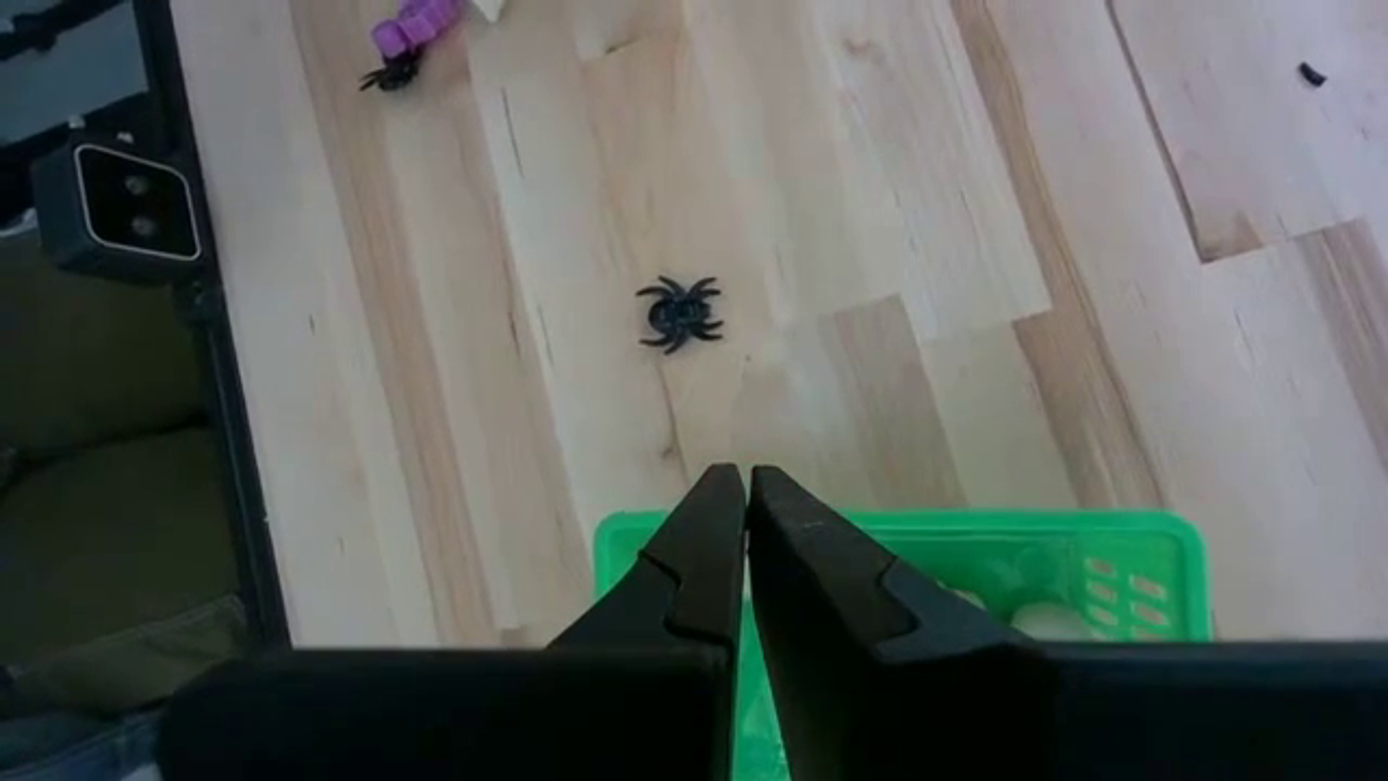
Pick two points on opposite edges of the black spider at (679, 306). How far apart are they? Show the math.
Real size: about 2.2 cm
Edges: (676, 283), (684, 343)
Size in the image = sqrt((684 - 676)^2 + (343 - 283)^2) = 61 px
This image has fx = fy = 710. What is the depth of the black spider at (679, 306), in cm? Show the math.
Depth = focal length * real size / size in the image = 710 * 2.2 / 61 = 25.6 cm
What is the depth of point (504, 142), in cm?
28.0
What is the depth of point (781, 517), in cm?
8.6
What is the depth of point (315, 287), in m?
0.301
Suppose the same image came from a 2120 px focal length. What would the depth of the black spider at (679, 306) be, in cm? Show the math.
Depth = focal length * real size / size in the image = 2120 * 2.2 / 61 = 76.5 cm
